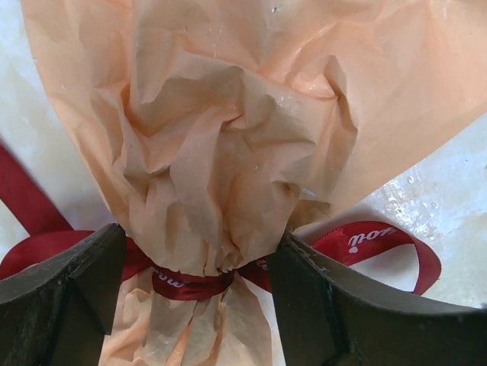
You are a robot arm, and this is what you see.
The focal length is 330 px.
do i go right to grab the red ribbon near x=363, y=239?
yes
